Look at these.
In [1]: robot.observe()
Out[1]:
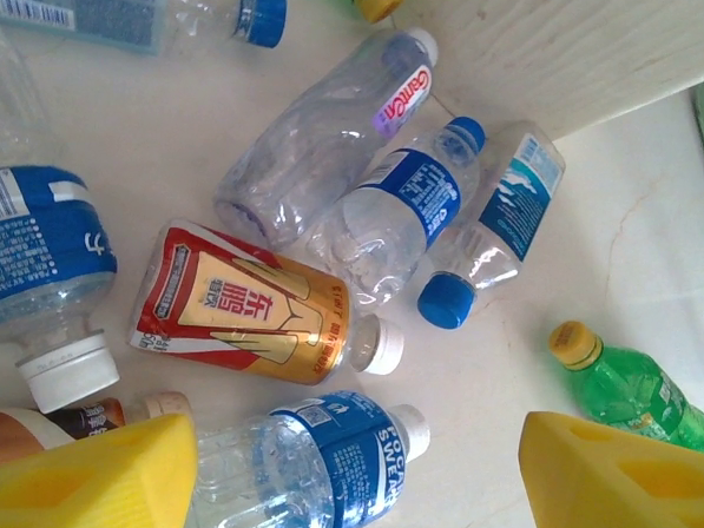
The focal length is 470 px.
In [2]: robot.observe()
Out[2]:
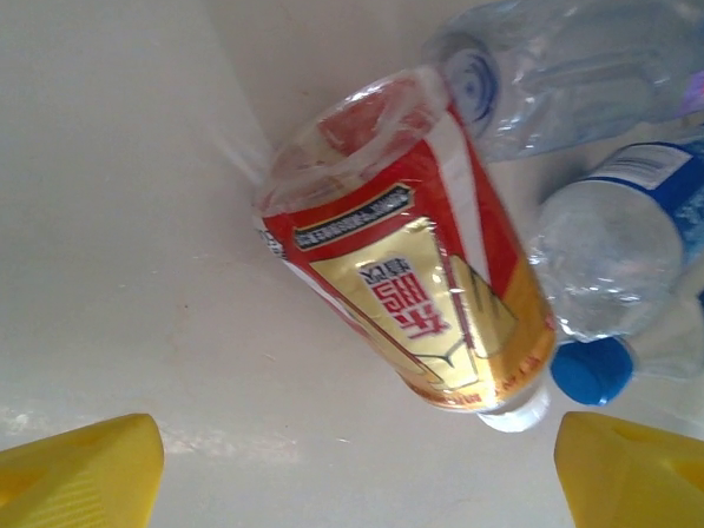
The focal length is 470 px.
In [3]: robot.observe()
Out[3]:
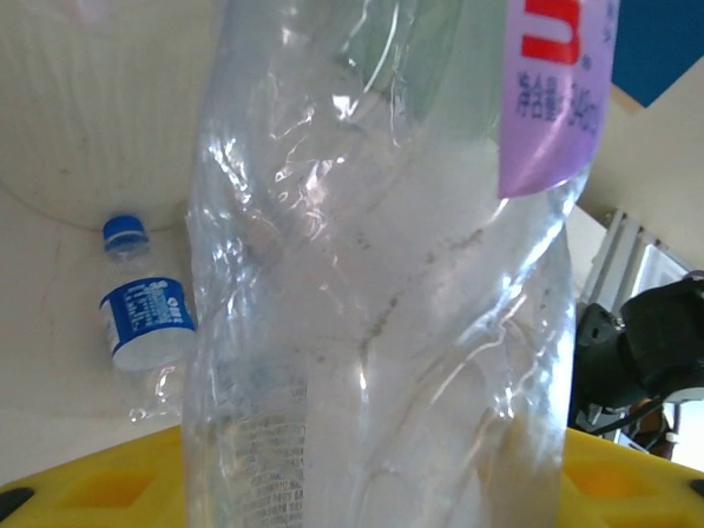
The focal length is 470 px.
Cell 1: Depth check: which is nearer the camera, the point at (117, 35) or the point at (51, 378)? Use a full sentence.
Depth-wise, of the point at (117, 35) and the point at (51, 378), the nearer is the point at (51, 378).

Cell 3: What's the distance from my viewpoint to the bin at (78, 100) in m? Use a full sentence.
The estimated depth of the bin at (78, 100) from the camera is 0.259 m.

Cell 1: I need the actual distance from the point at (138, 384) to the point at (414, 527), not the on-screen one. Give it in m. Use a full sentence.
The point at (414, 527) lies at a distance from the point at (138, 384) of about 0.182 m.

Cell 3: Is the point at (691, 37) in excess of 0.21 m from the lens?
yes

